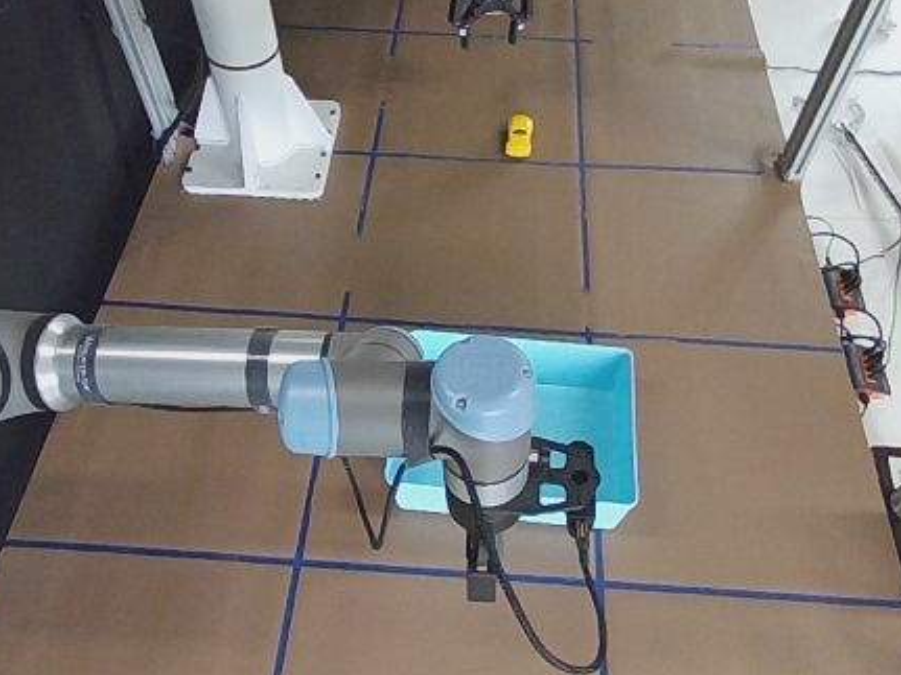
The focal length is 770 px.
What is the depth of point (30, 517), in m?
1.059
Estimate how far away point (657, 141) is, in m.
1.507
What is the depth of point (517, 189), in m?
1.429
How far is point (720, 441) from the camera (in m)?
1.126
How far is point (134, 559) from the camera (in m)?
1.027
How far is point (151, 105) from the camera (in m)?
1.391
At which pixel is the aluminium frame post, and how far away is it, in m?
(845, 72), 1.245 m
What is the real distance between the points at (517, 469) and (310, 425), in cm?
16.9
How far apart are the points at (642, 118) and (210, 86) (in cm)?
83.5
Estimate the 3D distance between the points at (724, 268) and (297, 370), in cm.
95.1
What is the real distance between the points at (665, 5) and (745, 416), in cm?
109.5
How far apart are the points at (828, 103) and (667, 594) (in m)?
0.860
